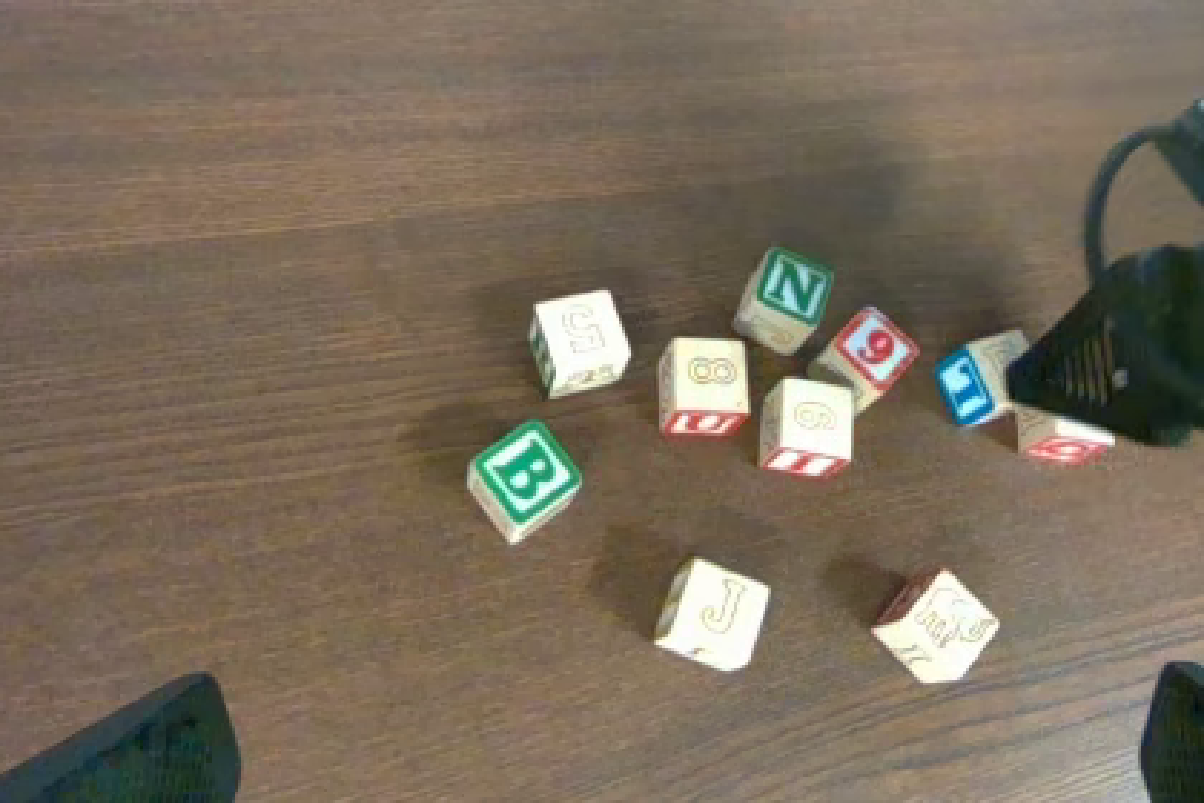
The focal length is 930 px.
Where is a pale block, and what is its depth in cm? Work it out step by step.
Location: (715, 603)
Endpoints: (669, 599), (758, 632)
Size in pixels = √((758 − 669)² + (632 − 599)²) = 95 px
True size ≈ 3.4 cm
Distance from the camera = focal length × true size ÷ size in pixels = 930 × 3.4 ÷ 95 = 33.3 cm
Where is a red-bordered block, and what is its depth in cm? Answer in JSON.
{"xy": [689, 423], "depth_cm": 37.2}
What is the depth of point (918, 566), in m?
0.394
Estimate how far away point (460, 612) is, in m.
0.340
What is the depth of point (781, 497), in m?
0.389
